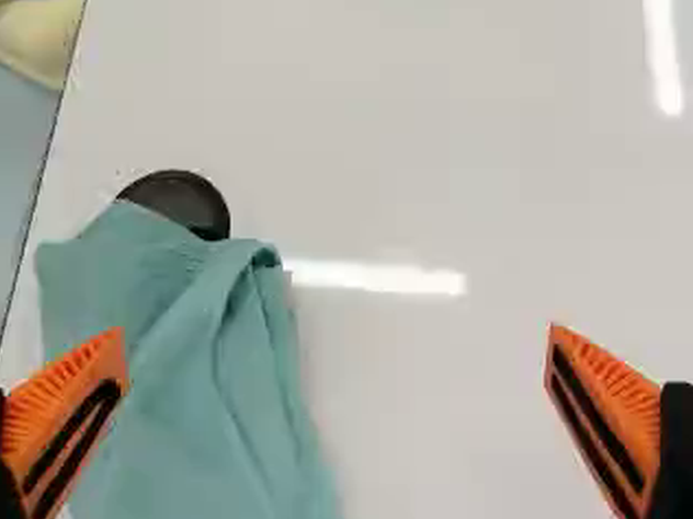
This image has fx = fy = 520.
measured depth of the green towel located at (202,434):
263 millimetres
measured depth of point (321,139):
335 millimetres
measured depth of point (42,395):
139 millimetres
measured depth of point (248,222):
318 millimetres
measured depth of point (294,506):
266 millimetres
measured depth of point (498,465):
274 millimetres
